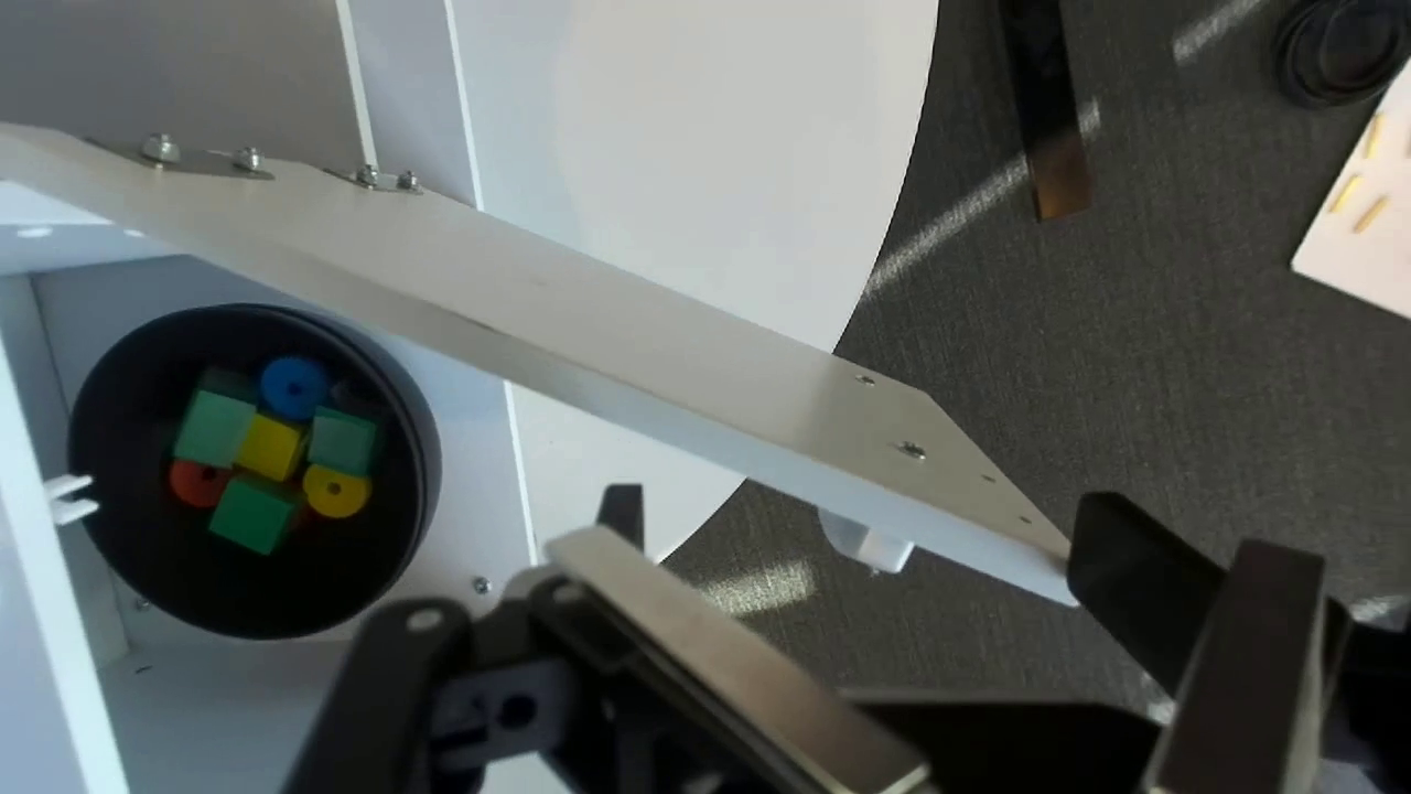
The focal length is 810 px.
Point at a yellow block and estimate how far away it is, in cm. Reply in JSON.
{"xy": [270, 444], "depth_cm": 43.1}
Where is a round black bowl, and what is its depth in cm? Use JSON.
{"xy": [266, 600], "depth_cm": 42.3}
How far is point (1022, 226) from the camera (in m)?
1.191
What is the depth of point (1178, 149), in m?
1.149
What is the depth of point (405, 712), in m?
0.084
